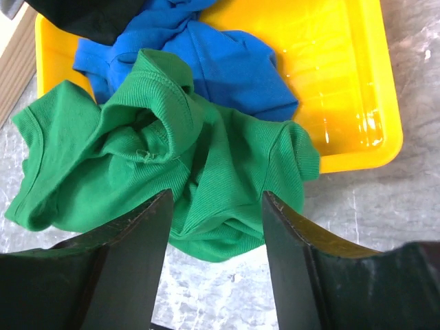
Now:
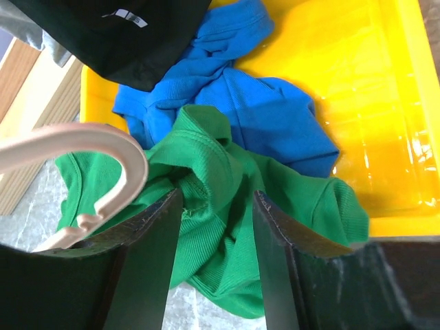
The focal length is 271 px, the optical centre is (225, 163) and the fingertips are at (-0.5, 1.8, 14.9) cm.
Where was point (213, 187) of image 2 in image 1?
[173, 126]
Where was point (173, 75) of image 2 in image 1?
[135, 26]
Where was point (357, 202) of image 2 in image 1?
[310, 143]
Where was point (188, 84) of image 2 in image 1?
[151, 36]
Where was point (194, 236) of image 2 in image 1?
[159, 182]
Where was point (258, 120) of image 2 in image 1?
[222, 73]
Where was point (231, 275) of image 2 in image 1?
[194, 214]
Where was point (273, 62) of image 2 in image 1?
[238, 16]
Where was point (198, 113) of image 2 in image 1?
[159, 58]
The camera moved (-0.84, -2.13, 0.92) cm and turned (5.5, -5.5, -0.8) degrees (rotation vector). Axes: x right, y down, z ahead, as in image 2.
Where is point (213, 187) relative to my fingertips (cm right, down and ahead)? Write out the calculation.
In image 1: (173, 126)
Lens distortion: small
Corrected for the turn = (173, 126) rotated by (-5.5, 5.5, 0.8) degrees = (200, 152)
Shift in y = 152 - 187 = -35 px
Pixels from centre = 152 - 163 = -11 px
Depth = (focal length × move down - pixels from centre × move ahead) / shift = (271 × (-2.13) - (-11) × 0.92) / (-35) = (-577.23 - (-10.12)) / (-35) = -567.11 / (-35) = 16.2 cm
Right of the camera = (x - centre x) × depth / focal length = (213 - 225) × 16.2 / 271 = -0.7 cm
Down from the camera = (y - centre y) × depth / focal length = (187 - 163) × 16.2 / 271 = 1.4 cm
Offset = (right, down, depth) - fingertips = (-0.7, 1.4, 16.2) - (-0.5, 1.8, 14.9) = (-0.2, -0.4, 1.3) cm
Would closing now pinch that exact spot? maybe
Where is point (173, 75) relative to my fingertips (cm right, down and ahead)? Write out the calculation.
In image 1: (135, 26)
Lens distortion: small
Corrected for the turn = (135, 26) rotated by (-5.5, 5.5, 0.8) degrees = (168, 59)
Shift in y = 59 - 75 = -16 px
Pixels from centre = 59 - 163 = -104 px
Depth = (focal length × move down - pixels from centre × move ahead) / shift = (271 × (-2.13) - (-104) × 0.92) / (-16) = (-577.23 - (-95.68)) / (-16) = -481.55 / (-16) = 30.1 cm
Right of the camera = (x - centre x) × depth / focal length = (173 - 225) × 30.1 / 271 = -5.8 cm
Down from the camera = (y - centre y) × depth / focal length = (75 - 163) × 30.1 / 271 = -9.8 cm
Offset = (right, down, depth) - fingertips = (-5.8, -9.8, 30.1) - (-0.5, 1.8, 14.9) = (-5.3, -11.6, 15.2) cm
Would closing now pinch that exact spot? no
